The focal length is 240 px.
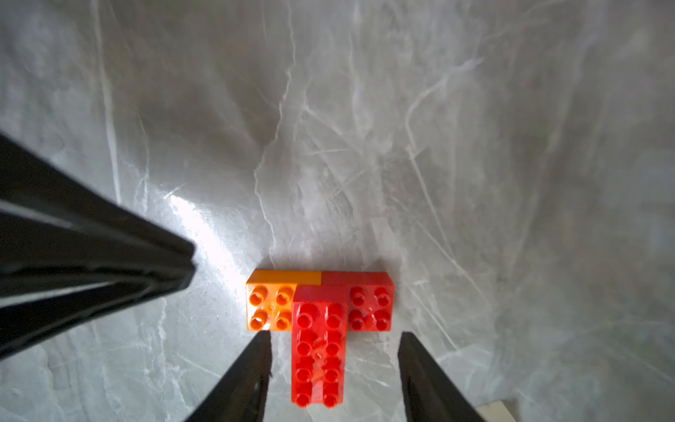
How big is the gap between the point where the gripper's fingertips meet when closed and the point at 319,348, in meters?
0.05

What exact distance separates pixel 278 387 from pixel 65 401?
6.33 inches

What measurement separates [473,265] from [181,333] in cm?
22.2

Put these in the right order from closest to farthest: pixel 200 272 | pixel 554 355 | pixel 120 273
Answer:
pixel 120 273, pixel 200 272, pixel 554 355

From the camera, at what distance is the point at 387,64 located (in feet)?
0.49

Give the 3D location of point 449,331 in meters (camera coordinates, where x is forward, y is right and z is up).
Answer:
(0.186, 0.089, -0.088)

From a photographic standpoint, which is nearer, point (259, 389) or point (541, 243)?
point (259, 389)

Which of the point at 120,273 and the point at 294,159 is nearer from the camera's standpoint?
the point at 120,273

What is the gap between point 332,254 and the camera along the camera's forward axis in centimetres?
17.0

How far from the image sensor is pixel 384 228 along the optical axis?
6.61 inches

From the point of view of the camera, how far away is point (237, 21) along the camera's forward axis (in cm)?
14.0

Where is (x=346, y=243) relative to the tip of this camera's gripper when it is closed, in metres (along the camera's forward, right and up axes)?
(0.073, 0.007, 0.028)

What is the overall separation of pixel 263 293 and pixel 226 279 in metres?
0.04

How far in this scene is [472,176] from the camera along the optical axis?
0.16 m

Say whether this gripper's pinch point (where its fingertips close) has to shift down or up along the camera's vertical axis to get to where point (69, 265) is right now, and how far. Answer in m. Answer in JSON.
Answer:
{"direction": "up", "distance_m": 0.036}

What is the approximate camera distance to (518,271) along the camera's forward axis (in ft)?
0.59

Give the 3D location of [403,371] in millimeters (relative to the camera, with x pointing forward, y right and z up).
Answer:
(91, 26, -58)

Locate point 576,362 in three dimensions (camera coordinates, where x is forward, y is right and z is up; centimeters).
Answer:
(19.7, 20.1, -11.9)

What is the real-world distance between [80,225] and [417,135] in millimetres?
166

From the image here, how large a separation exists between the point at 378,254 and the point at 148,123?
0.17 m

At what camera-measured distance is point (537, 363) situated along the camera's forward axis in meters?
0.20

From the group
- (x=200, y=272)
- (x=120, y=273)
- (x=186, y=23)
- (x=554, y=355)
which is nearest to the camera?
(x=120, y=273)

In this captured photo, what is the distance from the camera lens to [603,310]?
19.0 cm

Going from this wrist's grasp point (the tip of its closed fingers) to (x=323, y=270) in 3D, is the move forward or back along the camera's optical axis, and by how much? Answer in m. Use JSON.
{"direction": "forward", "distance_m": 0.076}

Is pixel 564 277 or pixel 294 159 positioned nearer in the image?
pixel 294 159

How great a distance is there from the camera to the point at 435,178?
163mm

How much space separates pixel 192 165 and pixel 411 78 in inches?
5.93
